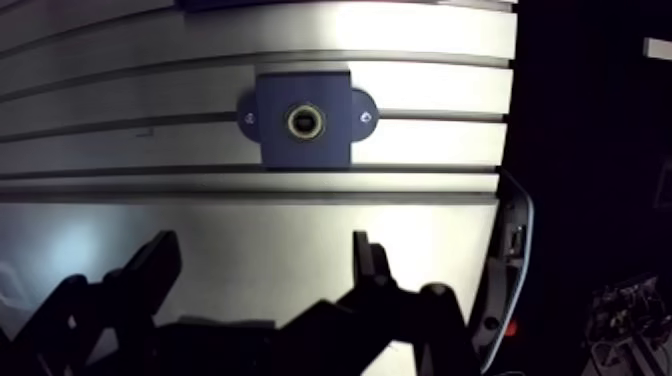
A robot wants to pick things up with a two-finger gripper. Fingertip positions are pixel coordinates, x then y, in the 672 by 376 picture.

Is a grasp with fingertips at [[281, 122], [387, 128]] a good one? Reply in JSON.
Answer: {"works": false, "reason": "finger_hits_object"}

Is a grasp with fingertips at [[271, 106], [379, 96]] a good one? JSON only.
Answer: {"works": false, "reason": "finger_hits_object"}

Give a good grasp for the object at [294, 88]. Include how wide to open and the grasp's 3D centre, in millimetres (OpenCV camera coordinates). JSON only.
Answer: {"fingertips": [[254, 116], [361, 115]], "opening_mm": 90, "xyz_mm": [-20, -69, 314]}

